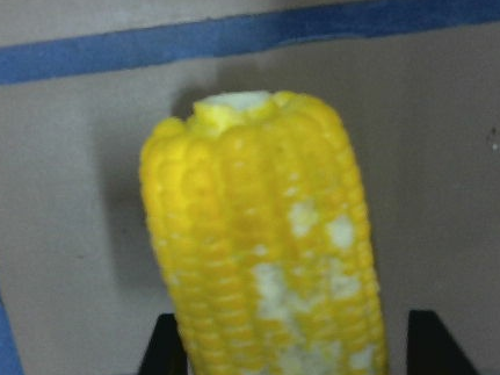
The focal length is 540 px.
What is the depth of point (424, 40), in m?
0.15
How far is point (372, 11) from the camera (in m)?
0.14
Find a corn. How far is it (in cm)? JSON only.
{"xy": [254, 195], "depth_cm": 11.3}
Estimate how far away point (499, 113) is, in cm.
15.4
